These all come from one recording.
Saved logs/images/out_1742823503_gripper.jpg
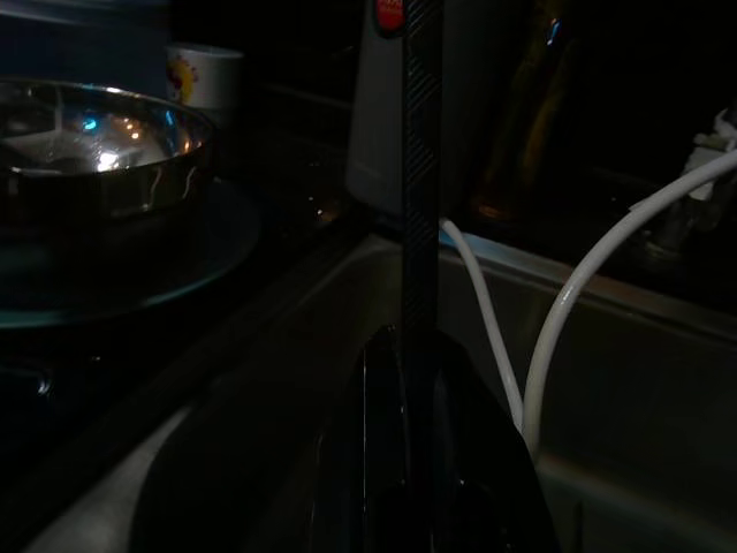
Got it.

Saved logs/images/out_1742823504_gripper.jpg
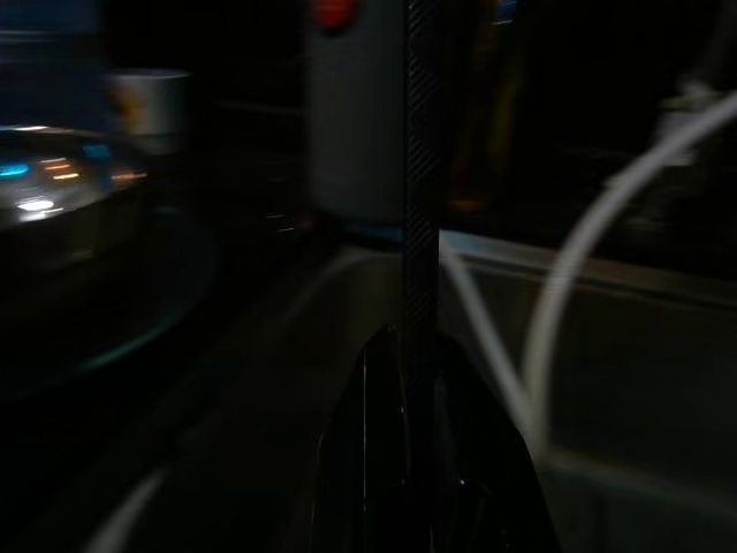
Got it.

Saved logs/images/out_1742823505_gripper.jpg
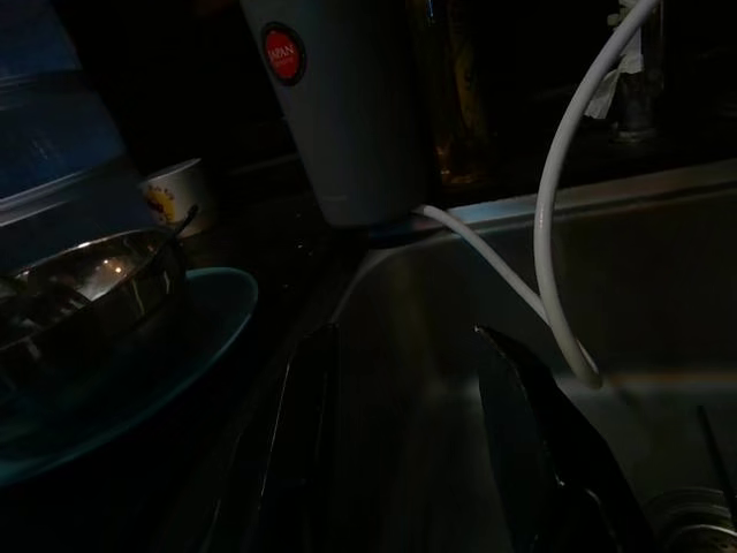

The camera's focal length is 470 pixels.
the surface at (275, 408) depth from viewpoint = 7.4 cm
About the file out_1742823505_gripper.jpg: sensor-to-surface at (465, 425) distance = 47.2 cm
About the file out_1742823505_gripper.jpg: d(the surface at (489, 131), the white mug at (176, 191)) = 37.5 cm
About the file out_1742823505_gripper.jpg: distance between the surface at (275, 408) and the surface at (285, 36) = 35.6 cm
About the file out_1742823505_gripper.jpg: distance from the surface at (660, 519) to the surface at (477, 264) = 24.9 cm
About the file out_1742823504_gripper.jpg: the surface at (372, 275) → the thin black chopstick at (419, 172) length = 32.7 cm
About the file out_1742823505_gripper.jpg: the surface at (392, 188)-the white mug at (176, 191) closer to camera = the surface at (392, 188)
